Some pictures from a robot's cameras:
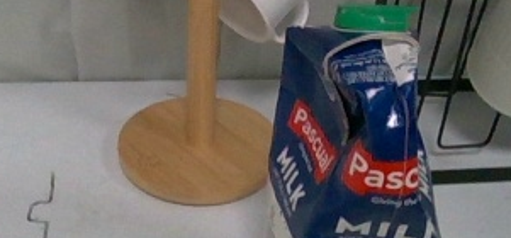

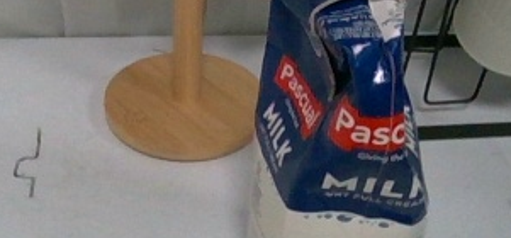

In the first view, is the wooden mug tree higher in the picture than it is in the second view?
No.
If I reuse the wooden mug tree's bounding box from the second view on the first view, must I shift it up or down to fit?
Down.
